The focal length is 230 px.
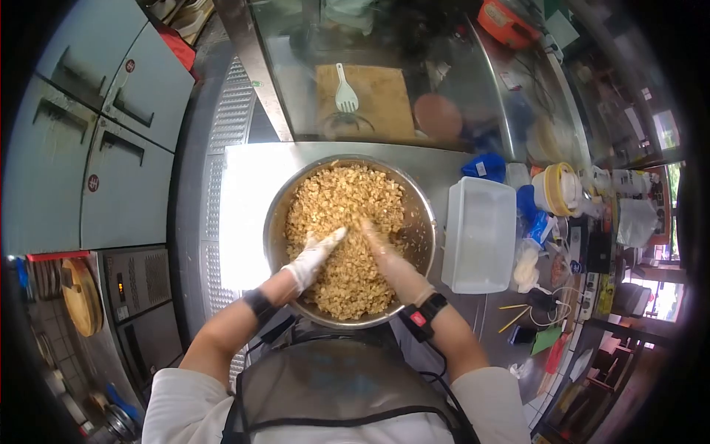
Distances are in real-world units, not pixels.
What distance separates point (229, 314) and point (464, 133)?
42.93 inches

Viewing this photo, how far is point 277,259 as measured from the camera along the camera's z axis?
0.46 m

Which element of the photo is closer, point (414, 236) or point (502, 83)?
point (414, 236)

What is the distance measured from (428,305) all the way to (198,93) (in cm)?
196.1

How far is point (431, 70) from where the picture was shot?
4.114 ft

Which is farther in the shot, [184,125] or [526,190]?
[184,125]

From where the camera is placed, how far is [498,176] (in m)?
0.59

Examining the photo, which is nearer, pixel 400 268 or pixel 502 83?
pixel 400 268

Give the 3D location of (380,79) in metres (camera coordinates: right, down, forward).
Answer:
(0.135, -0.597, 0.847)

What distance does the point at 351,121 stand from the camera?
2.731ft

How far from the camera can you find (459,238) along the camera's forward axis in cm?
51.4

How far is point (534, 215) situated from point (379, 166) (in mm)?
595

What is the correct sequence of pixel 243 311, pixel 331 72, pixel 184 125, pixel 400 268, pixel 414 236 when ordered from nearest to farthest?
1. pixel 243 311
2. pixel 400 268
3. pixel 414 236
4. pixel 331 72
5. pixel 184 125

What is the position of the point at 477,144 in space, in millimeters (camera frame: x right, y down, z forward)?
(601, -341, 896)

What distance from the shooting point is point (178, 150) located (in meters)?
1.20

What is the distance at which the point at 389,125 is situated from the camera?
0.84 m

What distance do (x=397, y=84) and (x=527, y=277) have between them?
2.996ft

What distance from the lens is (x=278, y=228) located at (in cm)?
47.1

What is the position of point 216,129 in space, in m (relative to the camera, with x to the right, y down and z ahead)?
(-0.925, -0.616, 1.312)

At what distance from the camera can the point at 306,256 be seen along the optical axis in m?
0.41

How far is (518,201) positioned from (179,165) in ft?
6.18

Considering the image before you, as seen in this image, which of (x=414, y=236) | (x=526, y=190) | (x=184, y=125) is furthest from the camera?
(x=184, y=125)

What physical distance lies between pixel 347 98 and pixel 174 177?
124.0cm
